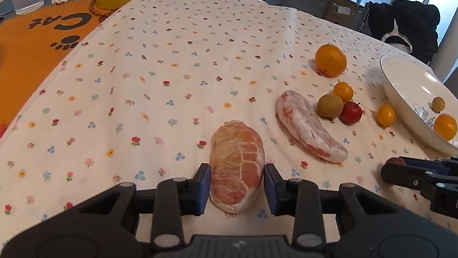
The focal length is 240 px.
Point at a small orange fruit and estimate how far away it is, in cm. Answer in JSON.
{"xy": [330, 60], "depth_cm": 29.1}
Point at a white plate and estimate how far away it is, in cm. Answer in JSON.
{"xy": [410, 87], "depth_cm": 33.4}
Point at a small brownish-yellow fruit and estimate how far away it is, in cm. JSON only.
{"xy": [330, 105], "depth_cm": 23.7}
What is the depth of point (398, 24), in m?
0.992
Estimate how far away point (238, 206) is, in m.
0.140
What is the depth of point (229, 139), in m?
0.166
